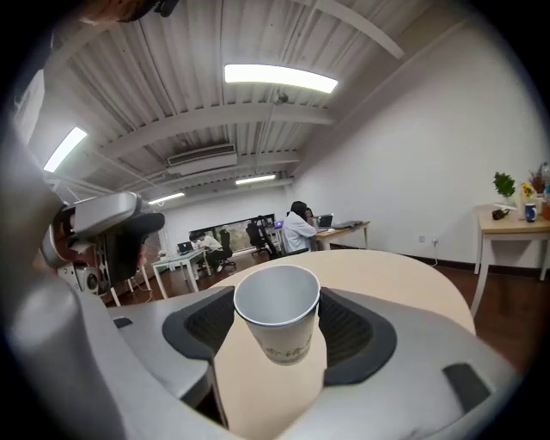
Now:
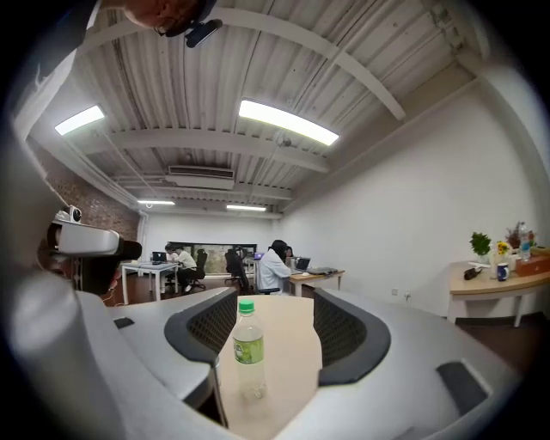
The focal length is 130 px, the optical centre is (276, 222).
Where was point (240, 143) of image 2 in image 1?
[232, 113]
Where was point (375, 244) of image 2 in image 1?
[395, 191]
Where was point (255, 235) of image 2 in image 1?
[271, 205]
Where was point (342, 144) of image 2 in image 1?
[343, 90]
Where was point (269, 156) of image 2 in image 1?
[267, 119]
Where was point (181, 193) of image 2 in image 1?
[188, 182]
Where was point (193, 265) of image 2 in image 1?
[219, 247]
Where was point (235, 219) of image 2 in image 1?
[247, 194]
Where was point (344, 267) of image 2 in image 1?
[368, 219]
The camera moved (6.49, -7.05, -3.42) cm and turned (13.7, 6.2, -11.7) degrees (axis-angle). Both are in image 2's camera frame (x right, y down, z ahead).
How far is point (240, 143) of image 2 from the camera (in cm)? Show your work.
Same point in image 1: (232, 113)
Lens distortion: too large to triangulate
Depth ≈ 192.6 cm
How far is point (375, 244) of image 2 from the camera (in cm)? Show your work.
Same point in image 1: (395, 191)
Lens distortion: too large to triangulate
Depth ≈ 173.4 cm
